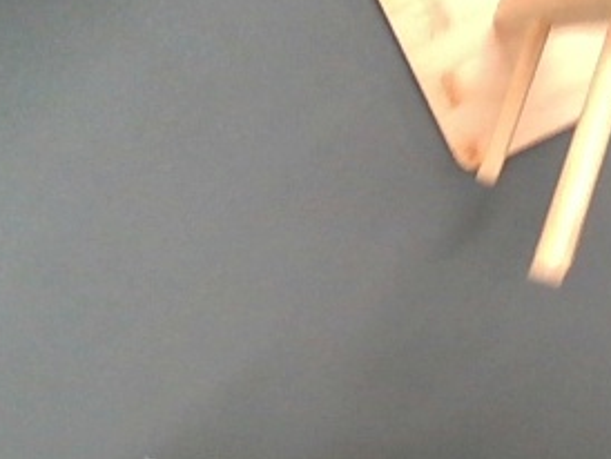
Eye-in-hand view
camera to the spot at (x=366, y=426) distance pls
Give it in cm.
61.8cm
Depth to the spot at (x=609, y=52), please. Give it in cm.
23.8cm
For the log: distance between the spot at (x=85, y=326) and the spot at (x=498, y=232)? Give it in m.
0.290m
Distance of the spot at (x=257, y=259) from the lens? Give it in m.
0.602m
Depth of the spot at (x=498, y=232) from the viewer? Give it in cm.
58.0cm
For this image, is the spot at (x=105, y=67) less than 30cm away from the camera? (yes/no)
No
